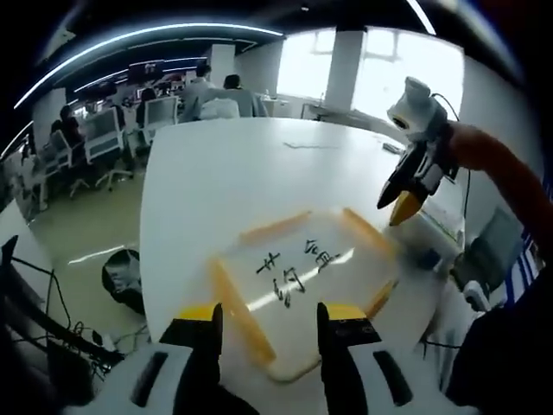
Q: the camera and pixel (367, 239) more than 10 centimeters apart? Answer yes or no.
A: yes
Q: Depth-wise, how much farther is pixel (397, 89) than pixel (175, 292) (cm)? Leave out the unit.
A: 139.5
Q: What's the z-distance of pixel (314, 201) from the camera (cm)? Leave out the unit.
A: 33.7
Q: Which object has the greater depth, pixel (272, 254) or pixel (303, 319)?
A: pixel (272, 254)
